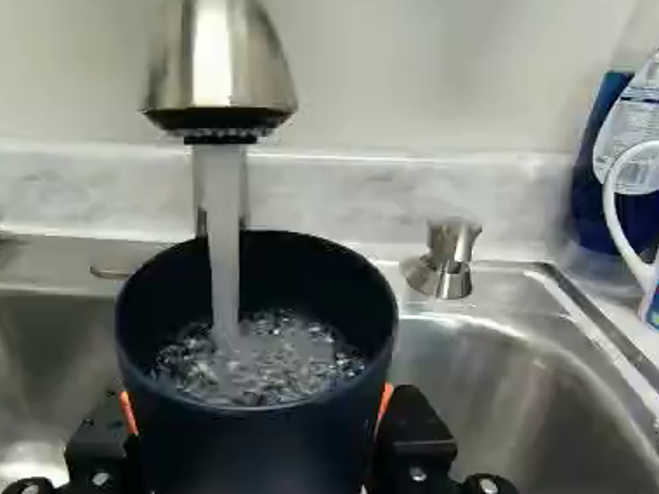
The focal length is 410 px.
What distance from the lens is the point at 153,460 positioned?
0.300 ft

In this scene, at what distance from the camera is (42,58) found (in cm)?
39.4

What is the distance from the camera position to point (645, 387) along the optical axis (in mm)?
289

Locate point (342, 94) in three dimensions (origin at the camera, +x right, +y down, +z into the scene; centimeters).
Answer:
(0.9, -14.4, 42.6)

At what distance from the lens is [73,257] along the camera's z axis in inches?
15.11

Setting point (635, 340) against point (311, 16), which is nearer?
point (635, 340)

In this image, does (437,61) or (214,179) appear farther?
(437,61)

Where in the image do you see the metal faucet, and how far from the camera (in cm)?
[221, 47], 12.8 cm

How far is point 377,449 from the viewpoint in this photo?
0.427 feet

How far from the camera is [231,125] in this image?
0.414ft

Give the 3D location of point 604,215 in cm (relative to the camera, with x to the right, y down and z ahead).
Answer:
(22.3, -2.2, 39.1)

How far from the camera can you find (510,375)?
329 mm

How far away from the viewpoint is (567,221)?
43.8cm

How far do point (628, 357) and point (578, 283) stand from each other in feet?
0.353

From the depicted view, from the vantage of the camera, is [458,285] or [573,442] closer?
[573,442]

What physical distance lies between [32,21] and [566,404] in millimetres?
558

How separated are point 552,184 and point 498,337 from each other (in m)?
0.182

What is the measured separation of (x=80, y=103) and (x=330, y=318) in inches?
16.14
